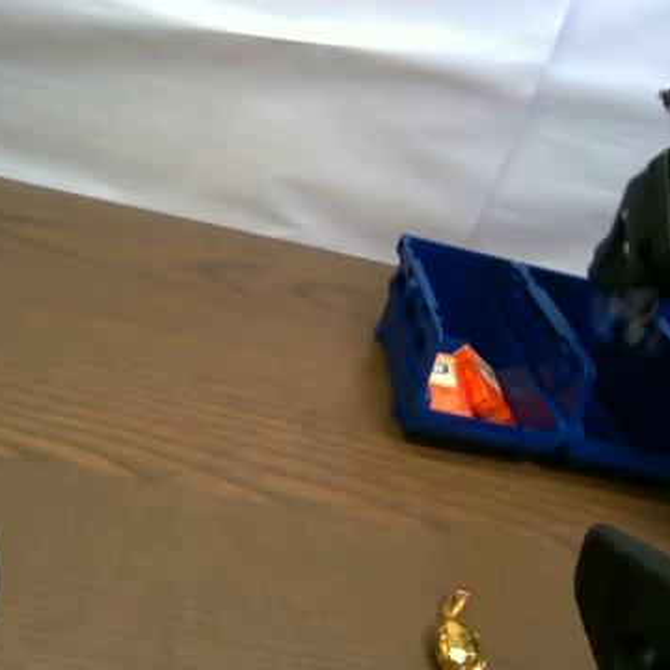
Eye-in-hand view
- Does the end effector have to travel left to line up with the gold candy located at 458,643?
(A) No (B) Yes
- (A) No
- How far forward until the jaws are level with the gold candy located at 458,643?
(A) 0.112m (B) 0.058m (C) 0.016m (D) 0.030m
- (A) 0.112m
